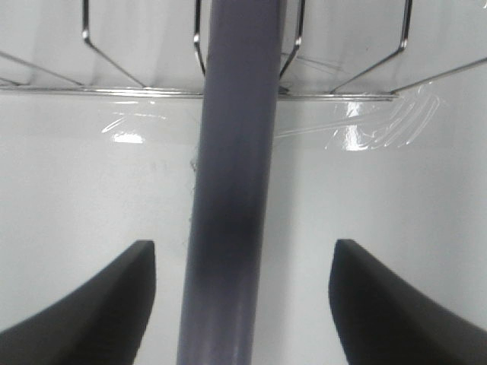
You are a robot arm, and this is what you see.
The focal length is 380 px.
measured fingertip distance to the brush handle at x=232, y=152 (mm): 49
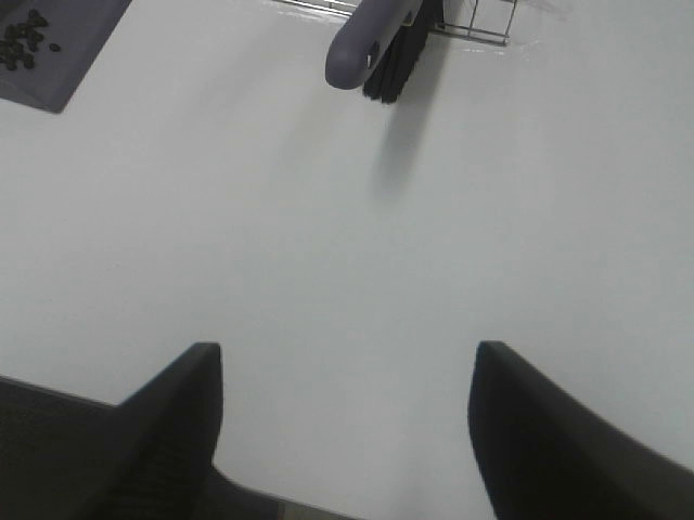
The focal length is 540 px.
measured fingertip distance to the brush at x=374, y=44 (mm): 260
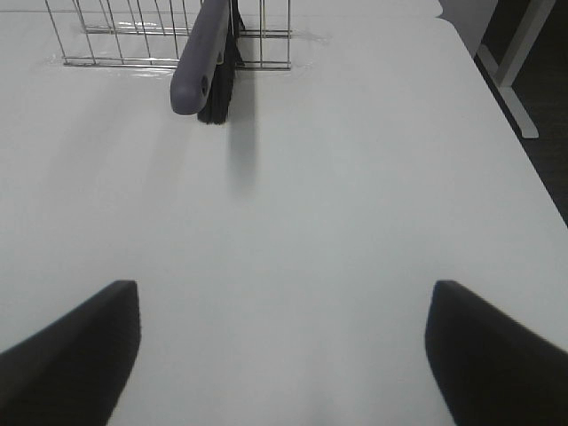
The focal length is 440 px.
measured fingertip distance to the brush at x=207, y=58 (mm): 312
